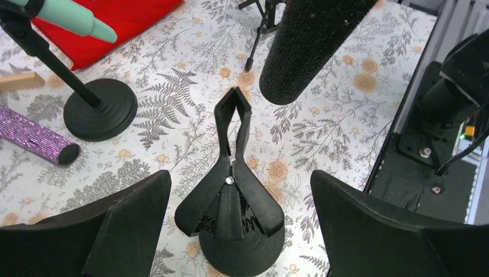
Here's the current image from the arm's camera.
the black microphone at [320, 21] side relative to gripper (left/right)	Right
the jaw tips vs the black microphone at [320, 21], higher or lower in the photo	Lower
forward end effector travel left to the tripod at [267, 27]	37.0 centimetres
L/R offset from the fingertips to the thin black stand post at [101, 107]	22.2 centimetres left
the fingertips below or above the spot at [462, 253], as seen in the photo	Above
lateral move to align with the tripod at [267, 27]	4.1 centimetres right
